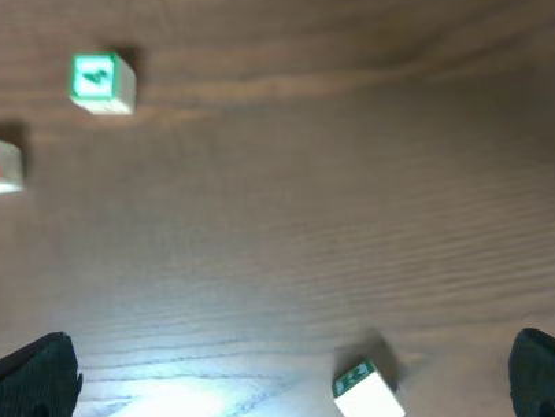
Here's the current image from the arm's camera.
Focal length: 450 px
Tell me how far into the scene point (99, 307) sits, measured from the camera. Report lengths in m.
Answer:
0.300 m.
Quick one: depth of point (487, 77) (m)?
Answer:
0.294 m.
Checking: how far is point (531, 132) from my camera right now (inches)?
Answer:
11.4 in.
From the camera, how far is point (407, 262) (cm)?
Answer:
29.0 cm.
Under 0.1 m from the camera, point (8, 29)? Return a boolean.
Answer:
False
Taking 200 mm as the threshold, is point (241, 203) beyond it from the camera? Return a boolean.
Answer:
True
